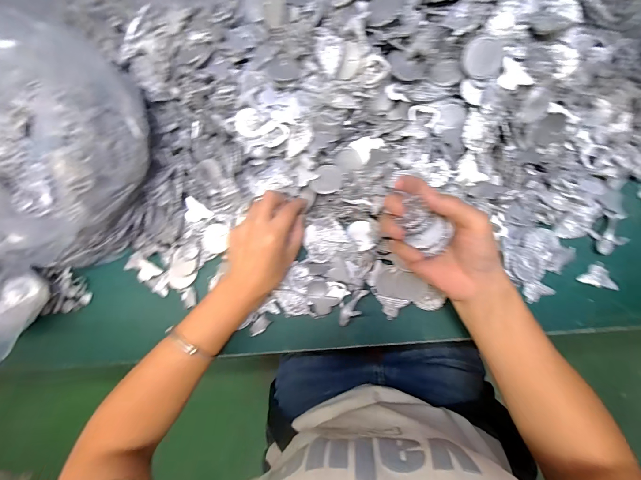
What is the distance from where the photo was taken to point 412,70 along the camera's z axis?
353 mm

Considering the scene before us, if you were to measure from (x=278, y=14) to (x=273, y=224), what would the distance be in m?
0.233

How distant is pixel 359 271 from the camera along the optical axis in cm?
38.4

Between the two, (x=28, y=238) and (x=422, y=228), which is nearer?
(x=422, y=228)

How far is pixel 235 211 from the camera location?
0.419 metres

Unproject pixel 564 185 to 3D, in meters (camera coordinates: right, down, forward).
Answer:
(0.273, -0.061, 0.364)

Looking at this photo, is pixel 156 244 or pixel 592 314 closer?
pixel 592 314

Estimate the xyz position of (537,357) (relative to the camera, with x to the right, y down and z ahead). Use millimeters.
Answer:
(195, 105, 291)

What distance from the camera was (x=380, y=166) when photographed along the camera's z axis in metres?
0.367

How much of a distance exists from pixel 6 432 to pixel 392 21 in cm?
180.4

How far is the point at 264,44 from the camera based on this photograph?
0.371 meters

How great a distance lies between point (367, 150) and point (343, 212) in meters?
0.079

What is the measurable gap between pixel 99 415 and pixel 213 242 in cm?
21.3

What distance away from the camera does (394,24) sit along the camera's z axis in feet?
1.148

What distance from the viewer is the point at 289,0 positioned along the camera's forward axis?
348 mm

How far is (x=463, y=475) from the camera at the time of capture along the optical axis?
0.224 m

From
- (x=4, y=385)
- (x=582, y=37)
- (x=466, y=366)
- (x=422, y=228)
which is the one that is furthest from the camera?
(x=4, y=385)

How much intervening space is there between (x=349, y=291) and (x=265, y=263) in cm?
11.0

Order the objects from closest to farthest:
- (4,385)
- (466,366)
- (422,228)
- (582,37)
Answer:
(422,228)
(582,37)
(466,366)
(4,385)

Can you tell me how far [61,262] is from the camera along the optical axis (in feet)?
1.340

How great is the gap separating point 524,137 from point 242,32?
13.65 inches

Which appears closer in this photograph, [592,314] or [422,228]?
[422,228]

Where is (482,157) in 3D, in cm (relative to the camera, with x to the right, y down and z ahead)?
(18.2, -9.2, 36.4)
